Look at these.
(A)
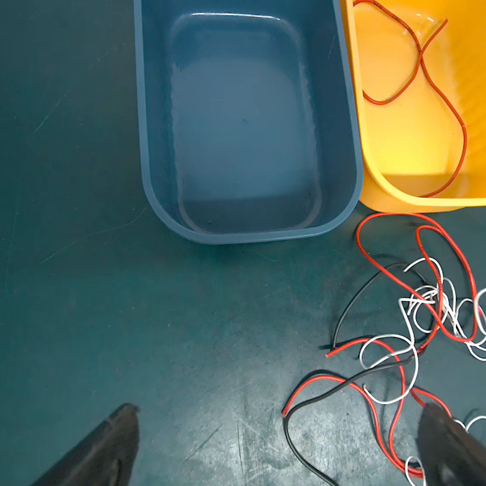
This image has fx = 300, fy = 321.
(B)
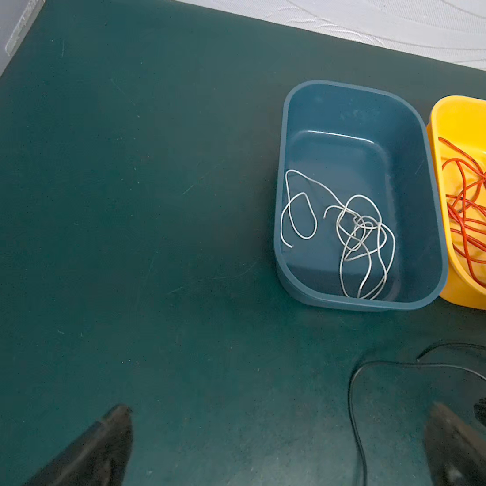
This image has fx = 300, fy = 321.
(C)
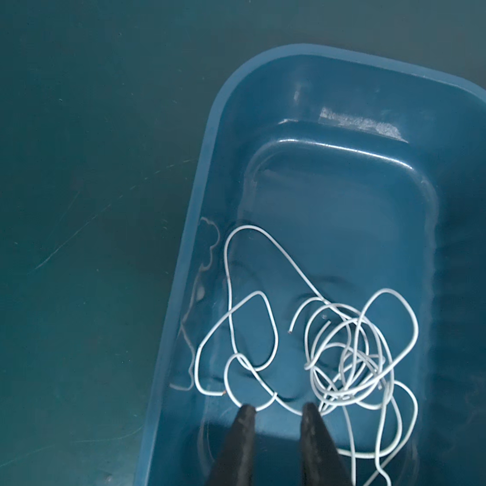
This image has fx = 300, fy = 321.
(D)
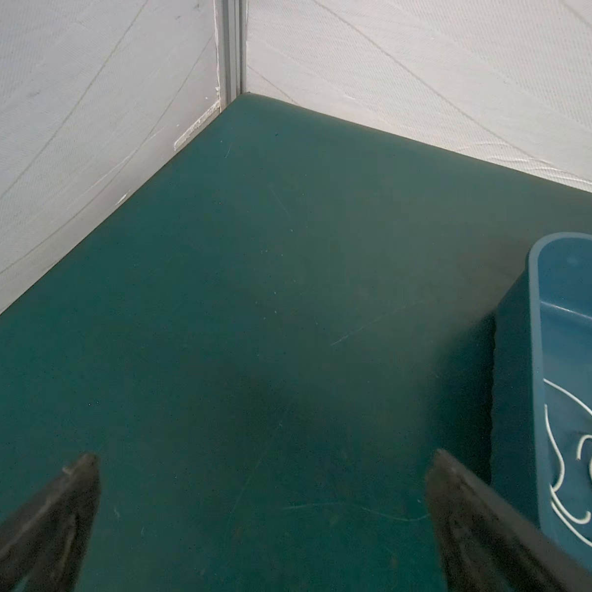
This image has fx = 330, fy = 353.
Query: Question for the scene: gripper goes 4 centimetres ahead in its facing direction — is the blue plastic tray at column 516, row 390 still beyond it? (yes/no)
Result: Yes
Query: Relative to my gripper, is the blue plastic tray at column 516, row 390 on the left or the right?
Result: Right
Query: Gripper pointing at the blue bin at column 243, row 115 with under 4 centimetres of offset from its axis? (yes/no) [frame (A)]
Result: No
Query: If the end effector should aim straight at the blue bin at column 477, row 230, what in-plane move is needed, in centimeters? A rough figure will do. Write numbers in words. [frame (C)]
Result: Right: twelve centimetres, up: two centimetres
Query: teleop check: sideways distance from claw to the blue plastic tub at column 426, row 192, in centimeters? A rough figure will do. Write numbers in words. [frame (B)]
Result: Right: sixteen centimetres
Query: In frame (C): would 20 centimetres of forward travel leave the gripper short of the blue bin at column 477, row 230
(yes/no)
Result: No
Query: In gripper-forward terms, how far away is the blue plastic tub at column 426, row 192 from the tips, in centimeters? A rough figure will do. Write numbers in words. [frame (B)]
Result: Twenty-four centimetres
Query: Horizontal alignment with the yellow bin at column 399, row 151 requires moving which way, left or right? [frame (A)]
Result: Right
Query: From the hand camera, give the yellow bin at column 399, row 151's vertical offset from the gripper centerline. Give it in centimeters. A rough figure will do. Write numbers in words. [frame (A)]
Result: Up: four centimetres
